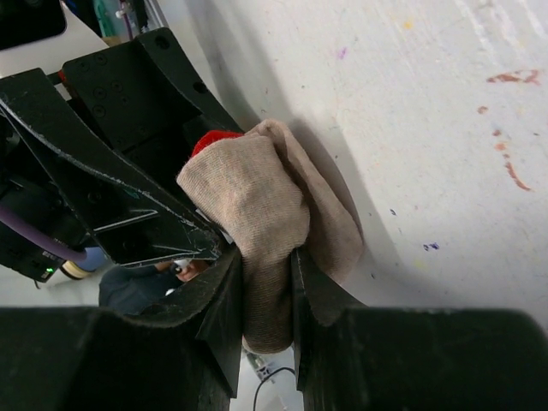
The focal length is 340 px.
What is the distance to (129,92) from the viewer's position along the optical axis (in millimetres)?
182

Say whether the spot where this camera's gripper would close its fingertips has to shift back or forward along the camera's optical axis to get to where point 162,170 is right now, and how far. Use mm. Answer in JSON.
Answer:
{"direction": "forward", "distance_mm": 44}

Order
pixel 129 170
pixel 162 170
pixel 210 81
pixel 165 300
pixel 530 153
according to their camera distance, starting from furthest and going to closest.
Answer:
1. pixel 210 81
2. pixel 162 170
3. pixel 129 170
4. pixel 165 300
5. pixel 530 153

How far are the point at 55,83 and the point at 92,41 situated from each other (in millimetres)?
35

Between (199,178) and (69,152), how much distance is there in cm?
6.3

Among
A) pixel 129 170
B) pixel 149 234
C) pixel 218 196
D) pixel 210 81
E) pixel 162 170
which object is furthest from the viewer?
pixel 210 81

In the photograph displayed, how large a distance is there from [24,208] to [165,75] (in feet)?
0.425

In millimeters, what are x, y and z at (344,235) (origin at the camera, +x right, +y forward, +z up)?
(24, 126, -12)

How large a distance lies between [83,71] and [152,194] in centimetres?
8.6

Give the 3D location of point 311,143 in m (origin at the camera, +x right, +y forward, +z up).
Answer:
(0.012, 0.139, 0.025)

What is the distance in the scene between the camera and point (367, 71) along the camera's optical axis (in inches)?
3.62

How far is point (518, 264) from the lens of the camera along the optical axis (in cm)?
7.4

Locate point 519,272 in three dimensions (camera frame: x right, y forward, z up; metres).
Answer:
(0.053, 0.074, -0.015)

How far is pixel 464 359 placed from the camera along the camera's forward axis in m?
0.031

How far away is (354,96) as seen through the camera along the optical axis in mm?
101

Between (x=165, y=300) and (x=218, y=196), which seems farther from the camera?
(x=218, y=196)

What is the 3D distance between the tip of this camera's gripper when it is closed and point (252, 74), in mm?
84

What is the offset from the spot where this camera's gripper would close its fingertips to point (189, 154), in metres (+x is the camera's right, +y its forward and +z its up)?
(-0.050, 0.056, 0.048)

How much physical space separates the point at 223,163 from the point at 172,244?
5.3 cm

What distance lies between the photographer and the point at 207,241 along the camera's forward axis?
0.131 m

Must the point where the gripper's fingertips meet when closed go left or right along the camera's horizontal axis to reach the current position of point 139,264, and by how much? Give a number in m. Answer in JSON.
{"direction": "left", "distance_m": 0.064}

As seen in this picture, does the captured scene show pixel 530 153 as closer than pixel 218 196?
Yes

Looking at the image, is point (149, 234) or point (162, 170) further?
point (162, 170)

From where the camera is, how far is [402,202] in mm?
101

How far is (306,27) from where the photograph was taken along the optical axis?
0.359 ft

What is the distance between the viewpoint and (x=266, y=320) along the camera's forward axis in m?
0.123

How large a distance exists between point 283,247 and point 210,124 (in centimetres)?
8.6
